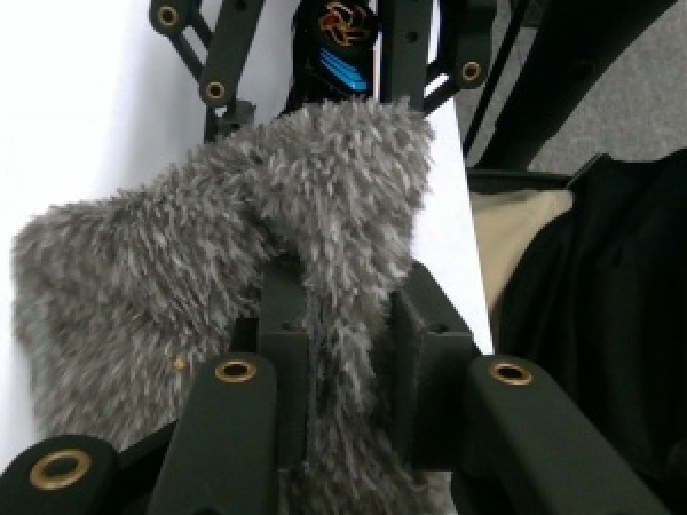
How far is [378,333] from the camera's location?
8.3 cm

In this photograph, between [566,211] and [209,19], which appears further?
[566,211]

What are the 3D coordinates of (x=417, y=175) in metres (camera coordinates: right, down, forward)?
(0.012, -0.014, 0.086)

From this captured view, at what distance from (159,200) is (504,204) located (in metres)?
0.308

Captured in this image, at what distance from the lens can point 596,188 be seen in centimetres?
36.8

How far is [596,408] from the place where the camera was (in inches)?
10.69

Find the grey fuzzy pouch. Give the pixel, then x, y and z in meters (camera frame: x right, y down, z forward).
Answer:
(202, 268), at (-0.027, 0.002, 0.092)

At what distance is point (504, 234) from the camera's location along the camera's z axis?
0.346 m

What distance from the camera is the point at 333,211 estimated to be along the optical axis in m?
0.084

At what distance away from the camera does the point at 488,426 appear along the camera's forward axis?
6.3 cm

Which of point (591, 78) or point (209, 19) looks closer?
point (209, 19)

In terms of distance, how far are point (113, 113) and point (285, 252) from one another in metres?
0.147

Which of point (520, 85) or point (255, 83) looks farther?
point (520, 85)

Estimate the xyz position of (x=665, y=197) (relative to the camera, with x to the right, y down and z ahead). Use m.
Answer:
(0.195, -0.036, 0.320)

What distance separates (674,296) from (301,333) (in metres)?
0.274

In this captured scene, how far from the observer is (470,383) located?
7.0 centimetres

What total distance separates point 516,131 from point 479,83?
35.9 cm

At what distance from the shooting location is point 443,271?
0.679 feet
